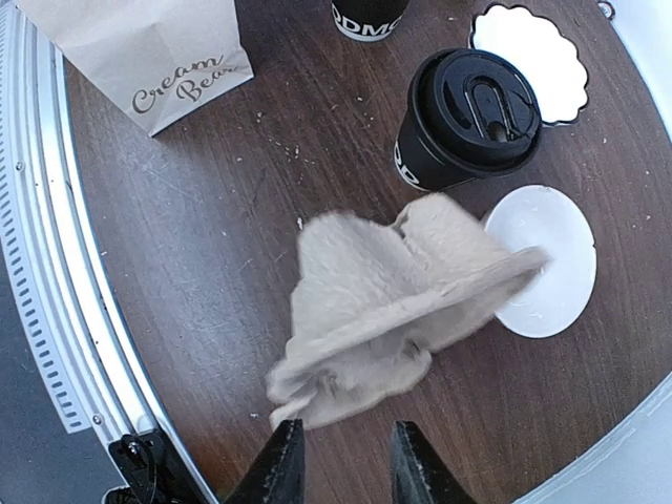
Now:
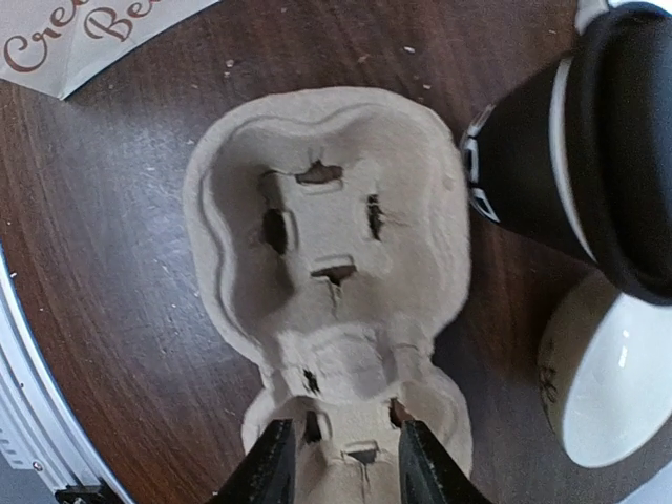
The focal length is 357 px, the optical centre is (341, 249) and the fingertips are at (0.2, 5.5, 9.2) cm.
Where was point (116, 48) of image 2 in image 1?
[189, 105]
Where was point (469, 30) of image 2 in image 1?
[394, 83]
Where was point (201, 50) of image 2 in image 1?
[241, 108]
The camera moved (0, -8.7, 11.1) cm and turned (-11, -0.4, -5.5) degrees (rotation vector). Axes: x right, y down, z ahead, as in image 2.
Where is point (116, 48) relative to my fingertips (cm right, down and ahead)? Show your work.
In image 1: (189, 105)
Lens distortion: too large to triangulate
Estimated depth ≈ 14.1 cm
Right of the camera ≈ -11.9 cm
Down from the camera ≈ -10.6 cm
Offset = (right, down, depth) − fingertips = (-11.9, -10.6, 14.1) − (0.2, 5.5, 9.2) = (-12.1, -16.1, 4.9) cm
Would the fingertips close on that exact spot? no
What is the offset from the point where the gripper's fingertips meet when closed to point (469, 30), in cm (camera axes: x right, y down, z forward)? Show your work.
In image 1: (394, 83)
Lens distortion: too large to triangulate
Estimated depth ≈ 15.9 cm
Right of the camera ≈ 7.0 cm
Down from the camera ≈ -11.8 cm
Offset = (right, down, depth) − fingertips = (7.0, -11.8, 15.9) − (0.2, 5.5, 9.2) = (6.8, -17.3, 6.7) cm
Would the fingertips close on that exact spot? no
